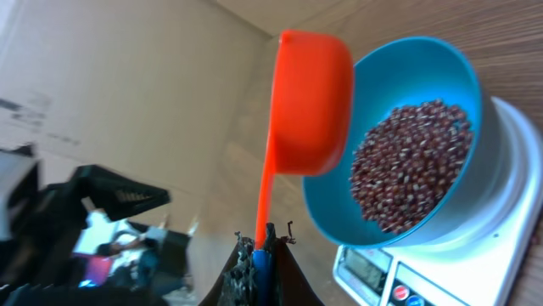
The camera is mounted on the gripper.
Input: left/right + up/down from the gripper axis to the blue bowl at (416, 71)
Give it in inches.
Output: Move 4.9 inches right and 1.4 inches up.
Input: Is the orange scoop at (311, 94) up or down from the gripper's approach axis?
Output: It's up.
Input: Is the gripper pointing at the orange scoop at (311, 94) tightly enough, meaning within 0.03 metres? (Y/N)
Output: N
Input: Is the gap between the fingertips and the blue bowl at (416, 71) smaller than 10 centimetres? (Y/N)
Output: N
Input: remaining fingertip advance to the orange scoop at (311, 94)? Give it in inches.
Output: 1.3 inches more.
